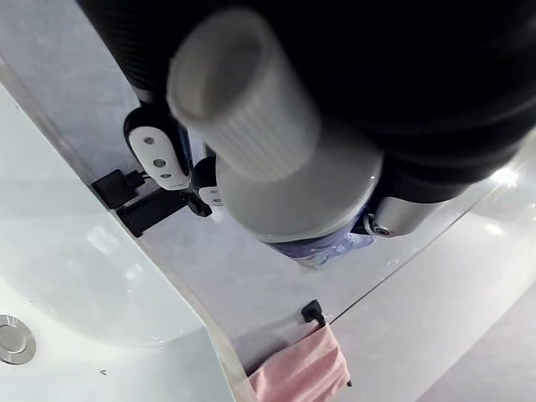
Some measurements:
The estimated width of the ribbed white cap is 1.0 inches.
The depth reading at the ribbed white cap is 2.0 inches.
